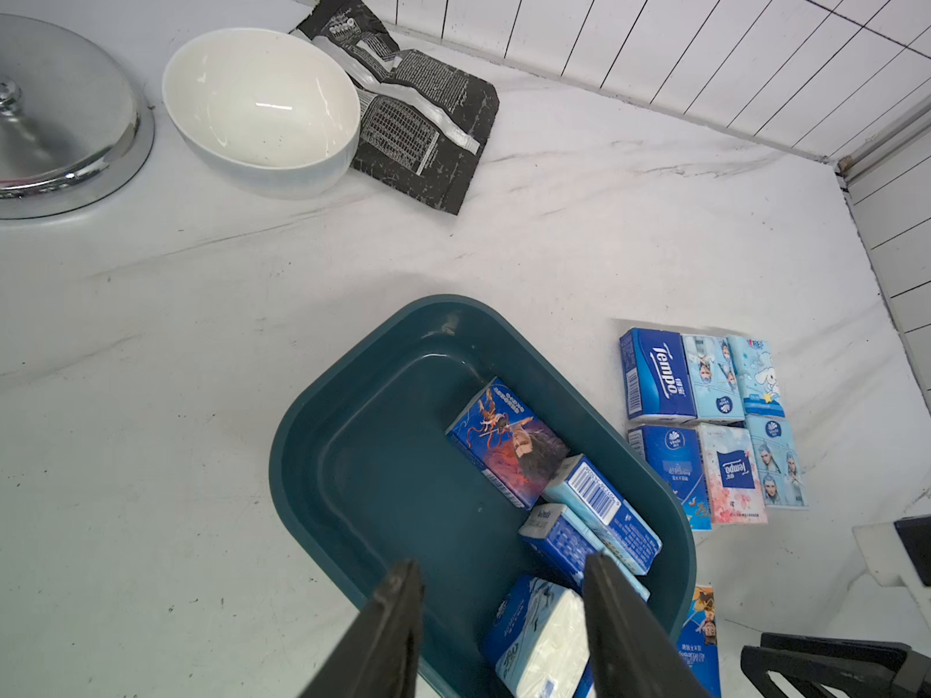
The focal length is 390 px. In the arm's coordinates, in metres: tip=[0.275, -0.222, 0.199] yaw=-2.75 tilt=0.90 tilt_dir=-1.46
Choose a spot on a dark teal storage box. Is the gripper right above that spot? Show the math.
Dark teal storage box: pixel (377, 492)
Where the gripper would land: (401, 538)
Gap right in the picture ≈ -0.018 m
Gap up in the picture ≈ 0.026 m
Picture right, in the arm's axes = (cos(yaw), sin(yaw)) = (cos(-2.75), sin(-2.75)) = (-0.924, -0.382)
Picture up, in the arm's axes = (-sin(yaw), cos(yaw)) = (0.382, -0.924)
Move = gap right × picture right + gap up × picture up = -0.018 × (-0.924, -0.382) + 0.026 × (0.382, -0.924) = (0.027, -0.017) m
Goal = tip + move = (0.275, -0.222) + (0.027, -0.017) = (0.302, -0.239) m
Length of the move = √(0.027² + (-0.017)²) = 0.032 m
Lined up (within 0.02 m)? 0.032 ≥ 0.02, so no
